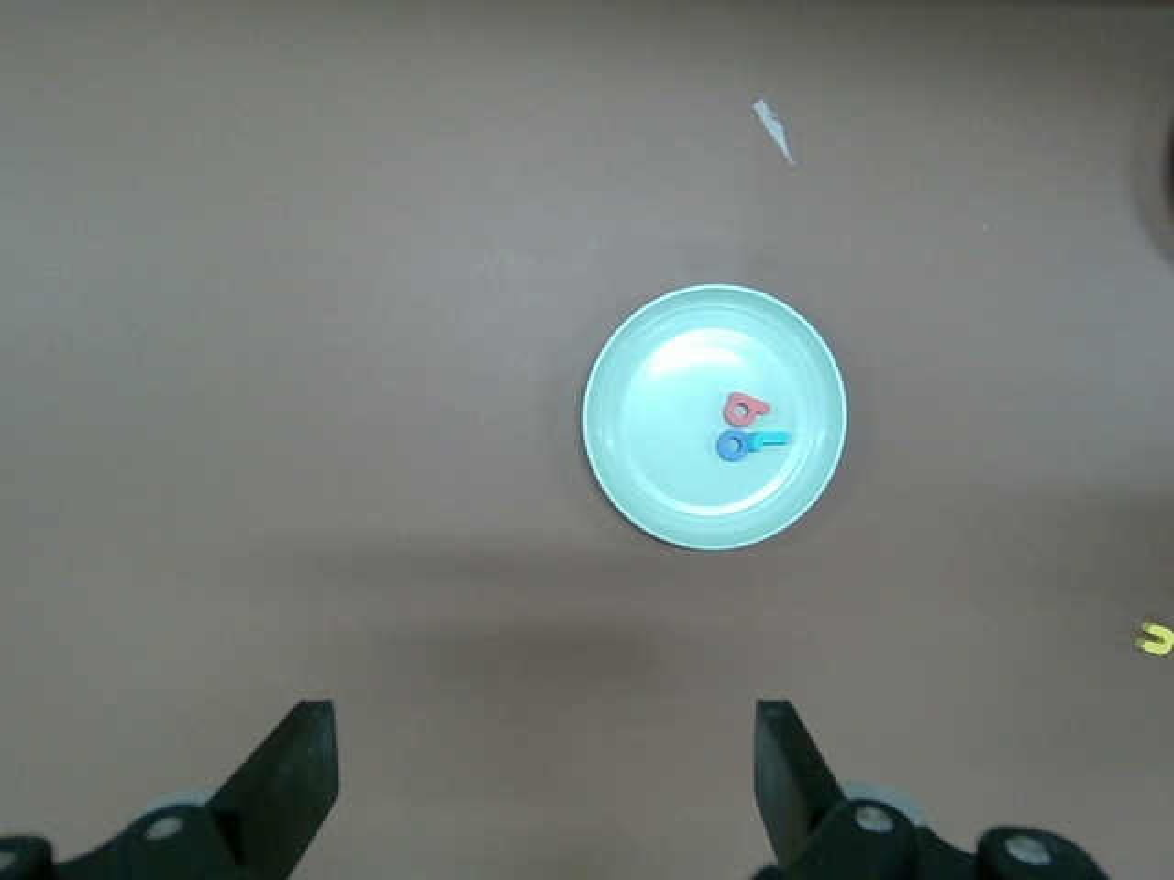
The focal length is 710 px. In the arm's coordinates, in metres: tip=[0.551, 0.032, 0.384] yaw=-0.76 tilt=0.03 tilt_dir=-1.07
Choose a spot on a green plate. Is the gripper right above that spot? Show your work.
Green plate: pixel (631, 486)
Going straight down, the gripper lands at: (563, 478)
Gap right in the image ≈ 0.052 m
Gap up in the image ≈ -0.006 m
Image right, in the arm's axes = (cos(yaw), sin(yaw)) = (cos(-0.76), sin(-0.76)) = (0.725, -0.689)
Image up, in the arm's axes = (-sin(yaw), cos(yaw)) = (0.689, 0.725)
Move = gap right × image right + gap up × image up = 0.052 × (0.725, -0.689) + (-0.006) × (0.689, 0.725) = (0.034, -0.040) m
New position = tip + move = (0.551, 0.032) + (0.034, -0.040) = (0.585, -0.008) m
Length of the move = √(0.034² + (-0.040)²) = 0.052 m
Lined up (within 0.02 m)? 0.052 ≥ 0.02, so no
